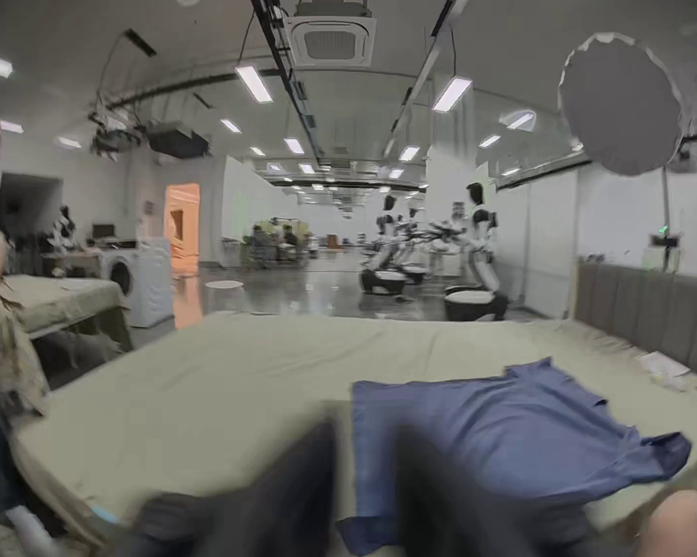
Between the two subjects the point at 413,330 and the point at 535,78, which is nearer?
the point at 413,330

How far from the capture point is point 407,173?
8765 mm

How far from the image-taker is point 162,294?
8.149ft

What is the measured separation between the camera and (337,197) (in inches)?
348.75

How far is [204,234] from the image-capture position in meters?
7.070

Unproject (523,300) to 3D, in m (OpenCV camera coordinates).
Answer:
(2.473, 0.303, 3.410)

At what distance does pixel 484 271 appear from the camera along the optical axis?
2.820 m

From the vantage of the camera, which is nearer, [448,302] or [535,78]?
[448,302]

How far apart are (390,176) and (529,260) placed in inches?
254.80

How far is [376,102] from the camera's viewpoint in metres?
7.383

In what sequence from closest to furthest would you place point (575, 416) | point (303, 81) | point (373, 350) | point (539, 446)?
point (539, 446), point (575, 416), point (373, 350), point (303, 81)

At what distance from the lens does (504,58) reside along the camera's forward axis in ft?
14.120

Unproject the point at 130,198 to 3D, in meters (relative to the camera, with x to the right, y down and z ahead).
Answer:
(-6.016, -2.203, 5.955)

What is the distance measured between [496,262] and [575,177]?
2.211m

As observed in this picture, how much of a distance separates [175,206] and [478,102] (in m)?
9.426

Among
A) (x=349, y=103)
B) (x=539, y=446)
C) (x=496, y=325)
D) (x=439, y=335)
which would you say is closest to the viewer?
(x=539, y=446)

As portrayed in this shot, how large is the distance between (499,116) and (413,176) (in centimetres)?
353.8

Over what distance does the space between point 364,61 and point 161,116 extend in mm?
6620

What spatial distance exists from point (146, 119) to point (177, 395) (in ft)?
27.935

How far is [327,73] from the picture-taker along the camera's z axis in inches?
239.85

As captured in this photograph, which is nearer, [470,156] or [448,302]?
[448,302]

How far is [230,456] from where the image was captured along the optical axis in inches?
15.28

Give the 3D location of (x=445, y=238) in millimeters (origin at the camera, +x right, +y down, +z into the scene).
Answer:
(1097, -462, 2992)
